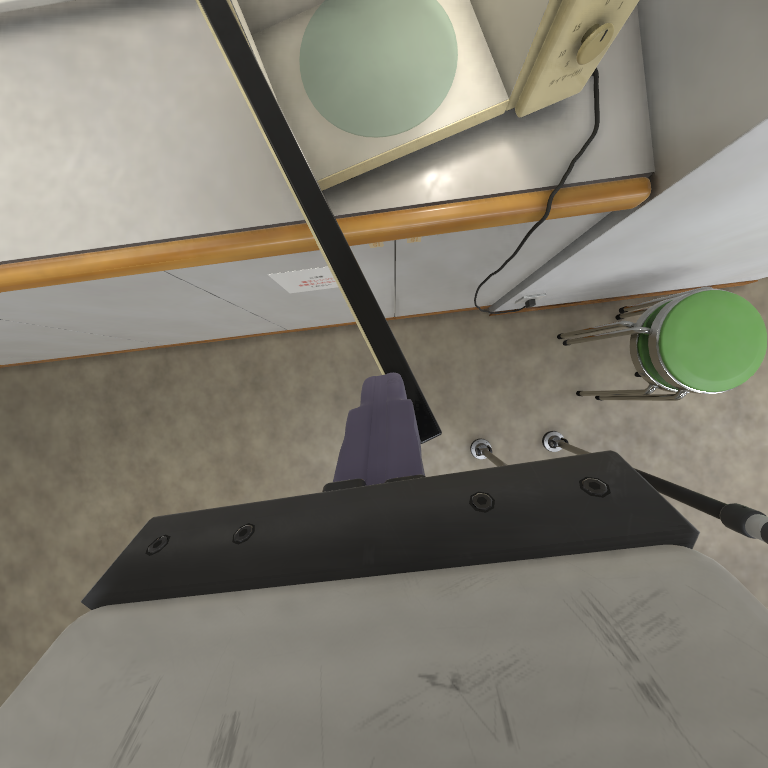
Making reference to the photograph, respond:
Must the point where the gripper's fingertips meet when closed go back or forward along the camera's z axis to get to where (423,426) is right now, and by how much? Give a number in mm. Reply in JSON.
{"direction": "forward", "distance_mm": 34}

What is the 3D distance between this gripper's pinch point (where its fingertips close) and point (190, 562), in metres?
0.108

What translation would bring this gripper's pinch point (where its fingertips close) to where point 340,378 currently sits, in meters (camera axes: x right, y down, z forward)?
(-0.210, -0.030, 1.221)

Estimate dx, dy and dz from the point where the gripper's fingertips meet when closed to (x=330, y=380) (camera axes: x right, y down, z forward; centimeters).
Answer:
(-25.9, -2.1, 122.3)

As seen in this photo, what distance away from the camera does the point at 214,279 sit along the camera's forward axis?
684 millimetres

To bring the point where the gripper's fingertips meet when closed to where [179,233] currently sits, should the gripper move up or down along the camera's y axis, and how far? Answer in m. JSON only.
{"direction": "up", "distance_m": 0.274}

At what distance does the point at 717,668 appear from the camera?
0.102ft

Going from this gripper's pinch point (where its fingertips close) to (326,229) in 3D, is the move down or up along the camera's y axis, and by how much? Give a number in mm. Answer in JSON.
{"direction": "up", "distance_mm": 105}

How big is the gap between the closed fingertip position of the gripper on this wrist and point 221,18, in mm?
271

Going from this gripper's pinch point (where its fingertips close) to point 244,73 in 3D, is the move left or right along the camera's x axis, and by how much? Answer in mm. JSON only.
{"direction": "left", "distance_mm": 93}

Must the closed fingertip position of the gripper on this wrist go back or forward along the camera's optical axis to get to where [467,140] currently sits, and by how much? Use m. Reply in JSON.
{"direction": "forward", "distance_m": 0.339}

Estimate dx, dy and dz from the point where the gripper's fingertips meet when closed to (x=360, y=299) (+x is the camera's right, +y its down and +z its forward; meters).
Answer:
(-0.016, -0.059, 0.035)

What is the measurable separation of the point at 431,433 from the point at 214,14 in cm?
31.2

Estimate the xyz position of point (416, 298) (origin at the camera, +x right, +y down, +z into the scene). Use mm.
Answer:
(119, -312, 1043)

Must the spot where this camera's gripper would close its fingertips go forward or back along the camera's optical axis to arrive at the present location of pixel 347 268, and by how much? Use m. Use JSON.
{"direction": "forward", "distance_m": 0.035}

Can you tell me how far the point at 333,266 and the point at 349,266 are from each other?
11mm

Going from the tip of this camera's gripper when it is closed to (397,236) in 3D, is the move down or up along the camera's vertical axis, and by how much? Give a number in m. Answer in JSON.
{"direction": "up", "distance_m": 0.272}

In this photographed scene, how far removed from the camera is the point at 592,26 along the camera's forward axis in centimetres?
35.6

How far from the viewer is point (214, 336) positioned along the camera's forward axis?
1.283 meters
